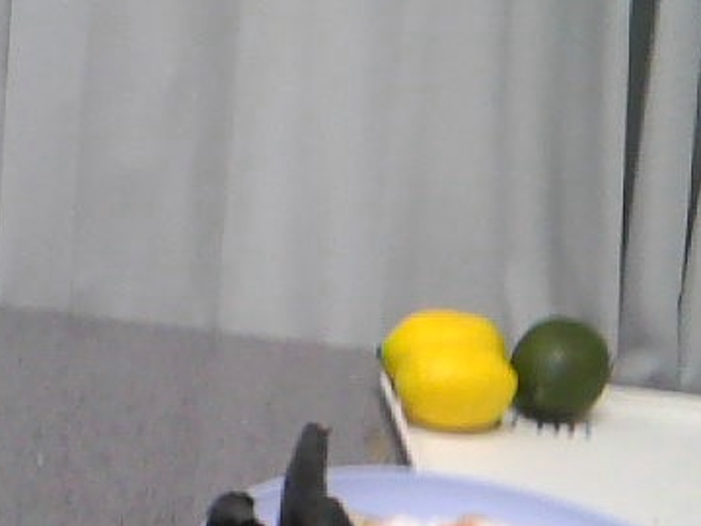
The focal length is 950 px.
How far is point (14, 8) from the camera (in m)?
0.731
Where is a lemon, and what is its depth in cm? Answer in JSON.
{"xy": [456, 388], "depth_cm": 59.3}
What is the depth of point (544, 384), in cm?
64.4
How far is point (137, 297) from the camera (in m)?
0.795
